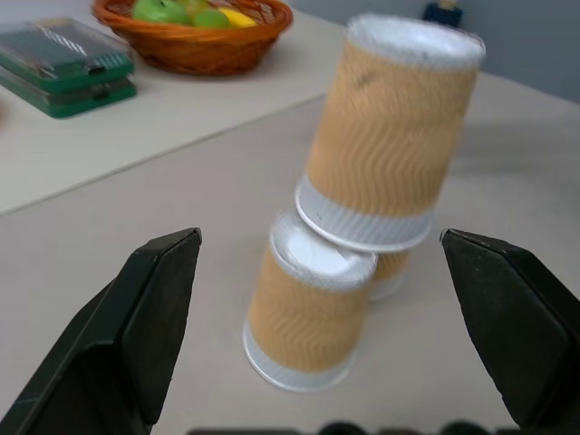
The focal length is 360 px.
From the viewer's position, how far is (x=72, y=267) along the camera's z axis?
0.24 metres

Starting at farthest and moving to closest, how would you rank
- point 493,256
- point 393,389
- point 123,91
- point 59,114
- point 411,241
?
point 123,91
point 59,114
point 393,389
point 411,241
point 493,256

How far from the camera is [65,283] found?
0.748ft

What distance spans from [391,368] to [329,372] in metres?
0.04

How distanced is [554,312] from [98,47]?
49.4cm

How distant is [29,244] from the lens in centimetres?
24.9

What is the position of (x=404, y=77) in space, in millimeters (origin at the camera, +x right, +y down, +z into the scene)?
(42, -51, 127)

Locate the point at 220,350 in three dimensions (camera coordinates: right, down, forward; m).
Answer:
(-0.039, 0.075, 0.203)

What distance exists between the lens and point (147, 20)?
0.47m

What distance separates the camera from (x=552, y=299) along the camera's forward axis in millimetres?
65

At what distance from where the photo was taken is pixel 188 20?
1.625 ft

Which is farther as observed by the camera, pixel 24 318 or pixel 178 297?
pixel 24 318

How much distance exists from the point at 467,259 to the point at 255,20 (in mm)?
634

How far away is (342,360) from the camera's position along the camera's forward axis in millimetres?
190

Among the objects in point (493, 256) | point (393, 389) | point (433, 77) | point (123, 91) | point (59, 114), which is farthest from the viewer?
point (123, 91)

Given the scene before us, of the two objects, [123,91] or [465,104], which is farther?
[123,91]

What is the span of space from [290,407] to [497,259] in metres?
0.14

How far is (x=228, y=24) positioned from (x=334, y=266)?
0.50 metres

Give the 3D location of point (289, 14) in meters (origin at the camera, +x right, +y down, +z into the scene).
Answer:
(0.001, -0.304, 0.528)

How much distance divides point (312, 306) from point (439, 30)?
0.13 m

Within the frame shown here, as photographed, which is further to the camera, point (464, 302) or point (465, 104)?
point (465, 104)

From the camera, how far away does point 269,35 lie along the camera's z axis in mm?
478

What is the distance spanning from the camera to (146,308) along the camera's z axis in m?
0.07
